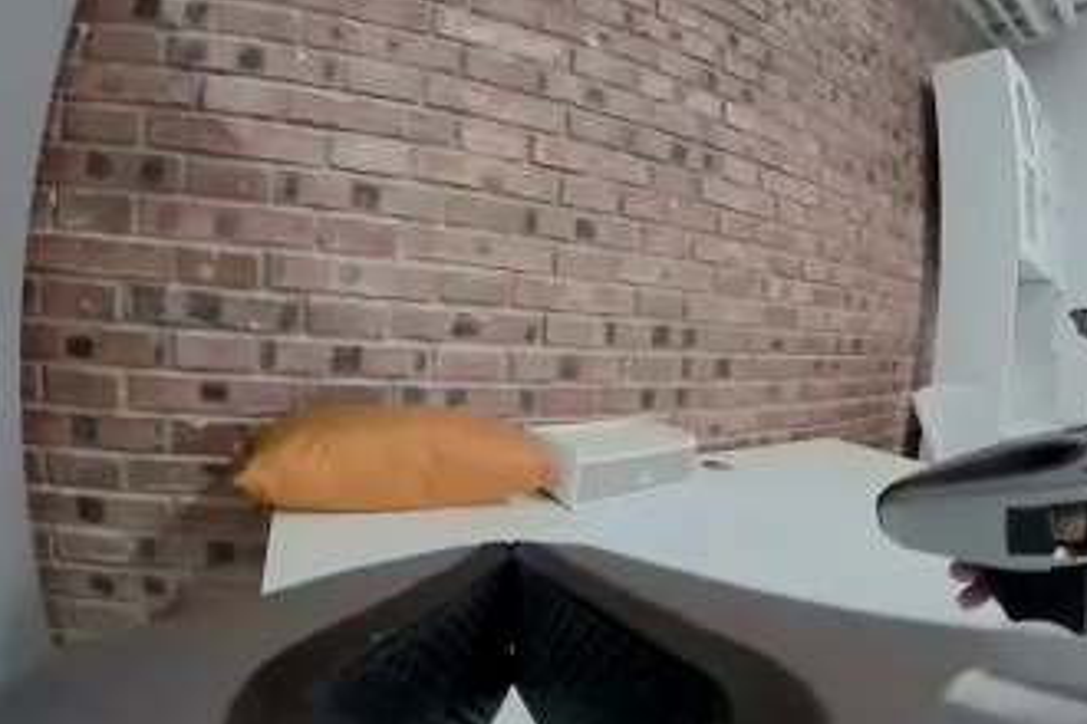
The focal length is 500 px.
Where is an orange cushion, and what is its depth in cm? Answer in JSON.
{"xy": [331, 455], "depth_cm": 52.3}
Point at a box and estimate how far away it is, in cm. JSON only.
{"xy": [607, 462], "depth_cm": 66.3}
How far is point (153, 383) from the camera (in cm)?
57.6
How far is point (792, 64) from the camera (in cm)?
107.1
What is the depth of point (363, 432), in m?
0.553
